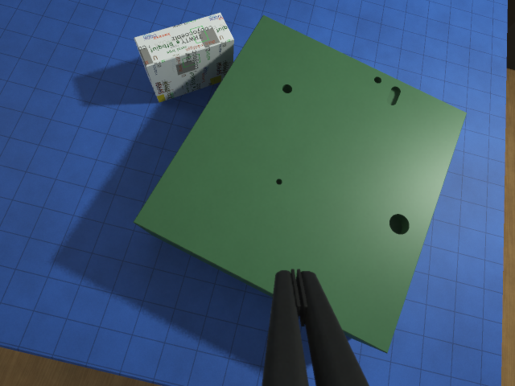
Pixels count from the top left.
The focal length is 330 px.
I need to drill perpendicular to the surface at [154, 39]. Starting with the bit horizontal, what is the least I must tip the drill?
90°.
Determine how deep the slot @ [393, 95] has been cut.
4mm.
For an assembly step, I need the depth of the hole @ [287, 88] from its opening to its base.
7mm.
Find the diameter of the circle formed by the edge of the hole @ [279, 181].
4mm.
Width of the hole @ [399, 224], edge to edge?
15mm.
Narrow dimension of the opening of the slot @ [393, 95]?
8mm.
